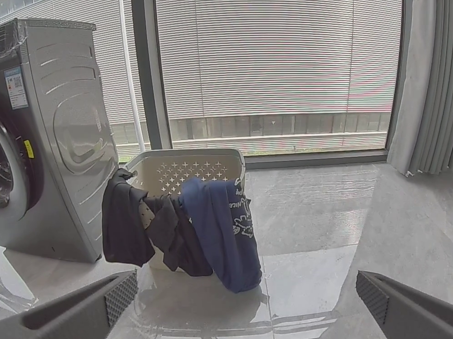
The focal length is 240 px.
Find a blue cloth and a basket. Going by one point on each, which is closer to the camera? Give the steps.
Blue cloth: pixel (217, 207), depth ≈ 56.9 cm
Basket: pixel (160, 171), depth ≈ 84.3 cm
Compare the depths: 56.9 < 84.3
Answer: blue cloth
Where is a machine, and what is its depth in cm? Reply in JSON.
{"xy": [36, 181], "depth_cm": 58.3}
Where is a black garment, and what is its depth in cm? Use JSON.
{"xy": [172, 231], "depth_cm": 56.7}
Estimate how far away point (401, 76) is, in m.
1.25
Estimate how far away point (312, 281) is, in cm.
69.2
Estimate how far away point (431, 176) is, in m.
1.22
